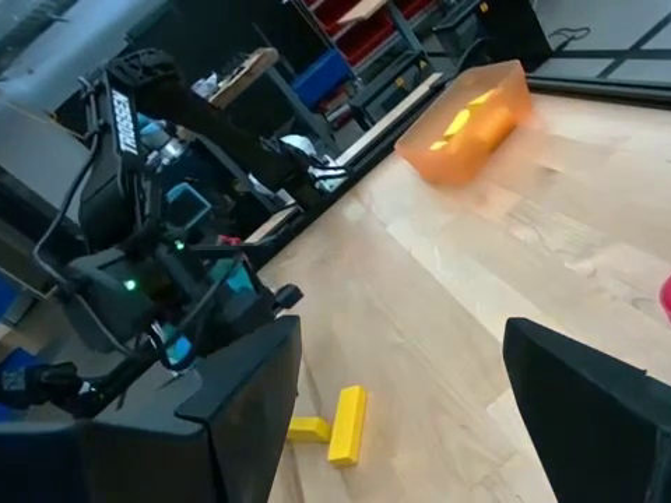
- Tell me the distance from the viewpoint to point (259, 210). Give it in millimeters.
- It's 3158 millimeters away.
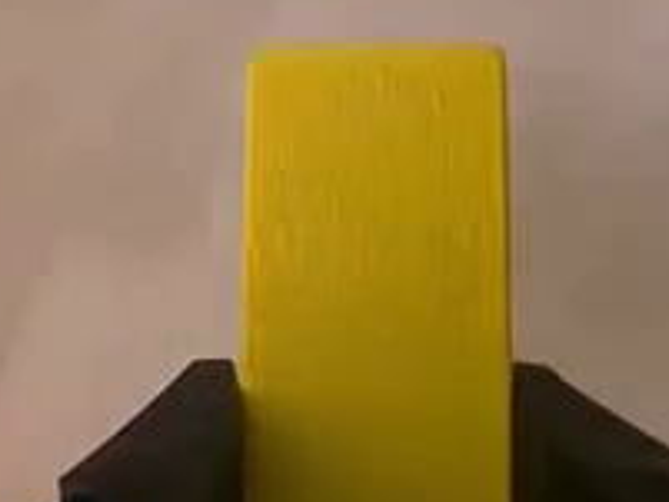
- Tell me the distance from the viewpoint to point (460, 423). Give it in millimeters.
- It's 91 millimeters away.
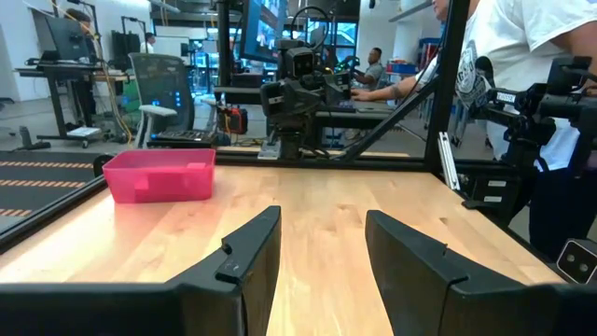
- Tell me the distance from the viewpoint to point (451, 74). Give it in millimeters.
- It's 737 millimeters away.
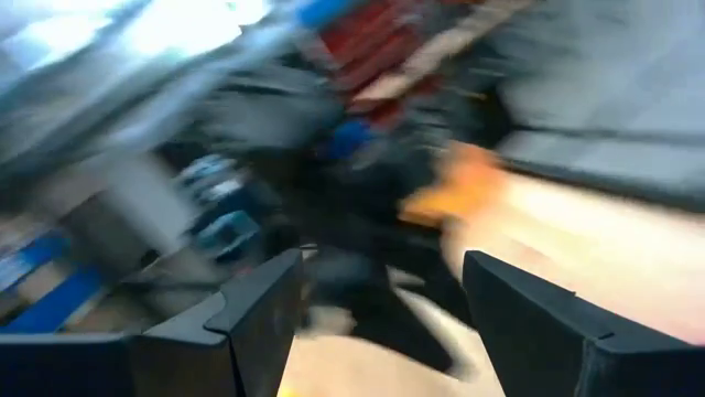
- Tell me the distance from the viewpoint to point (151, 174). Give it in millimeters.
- It's 4217 millimeters away.
